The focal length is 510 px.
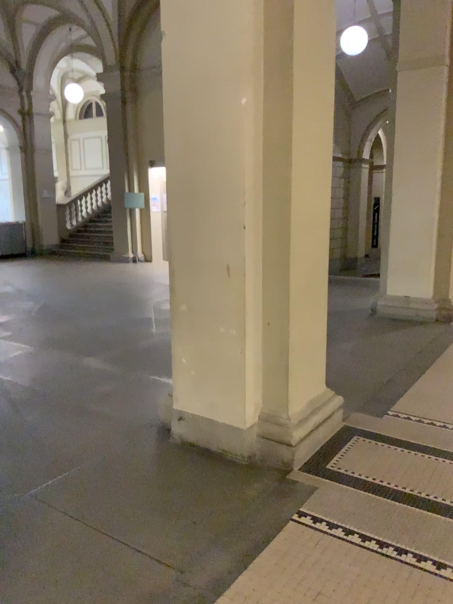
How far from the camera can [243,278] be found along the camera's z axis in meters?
2.82

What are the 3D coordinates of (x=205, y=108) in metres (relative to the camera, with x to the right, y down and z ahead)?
(-0.12, -1.05, 2.77)

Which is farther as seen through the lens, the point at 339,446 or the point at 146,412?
the point at 146,412

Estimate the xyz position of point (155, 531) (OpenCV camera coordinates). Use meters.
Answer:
(-0.34, 1.08, 2.37)

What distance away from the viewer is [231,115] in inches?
105

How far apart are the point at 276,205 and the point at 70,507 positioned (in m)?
1.94

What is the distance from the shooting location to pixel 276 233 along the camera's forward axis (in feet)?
9.50

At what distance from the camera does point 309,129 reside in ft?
9.48

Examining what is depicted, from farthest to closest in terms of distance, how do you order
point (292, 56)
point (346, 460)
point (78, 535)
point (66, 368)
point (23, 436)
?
1. point (66, 368)
2. point (23, 436)
3. point (346, 460)
4. point (292, 56)
5. point (78, 535)

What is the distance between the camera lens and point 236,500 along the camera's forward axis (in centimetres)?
260

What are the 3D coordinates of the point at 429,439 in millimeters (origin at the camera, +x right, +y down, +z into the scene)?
(1289, 885, 3225)

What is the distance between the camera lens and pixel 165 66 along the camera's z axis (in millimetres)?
2838

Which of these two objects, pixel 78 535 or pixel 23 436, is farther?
pixel 23 436

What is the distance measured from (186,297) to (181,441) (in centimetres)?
95

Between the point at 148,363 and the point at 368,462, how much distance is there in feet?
8.15

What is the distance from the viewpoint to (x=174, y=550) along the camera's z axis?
2.23 metres

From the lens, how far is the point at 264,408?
10.1 feet

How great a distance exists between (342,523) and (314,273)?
4.59 ft

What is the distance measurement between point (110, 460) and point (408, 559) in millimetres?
1714

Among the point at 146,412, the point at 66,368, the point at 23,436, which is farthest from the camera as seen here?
the point at 66,368

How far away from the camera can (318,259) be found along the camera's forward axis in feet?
10.1

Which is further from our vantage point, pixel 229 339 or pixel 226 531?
pixel 229 339

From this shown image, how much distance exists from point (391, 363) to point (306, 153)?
252cm
